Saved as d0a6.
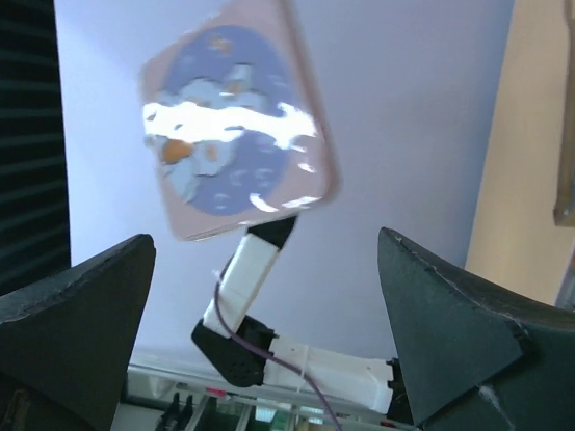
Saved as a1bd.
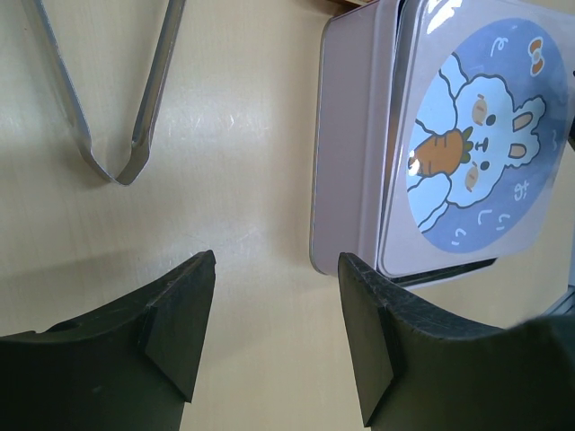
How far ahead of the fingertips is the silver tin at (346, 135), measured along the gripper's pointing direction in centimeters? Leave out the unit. 9.5
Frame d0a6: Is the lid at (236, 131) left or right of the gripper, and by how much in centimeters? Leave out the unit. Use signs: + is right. -3.1
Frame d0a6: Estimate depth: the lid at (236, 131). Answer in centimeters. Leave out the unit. 35.1
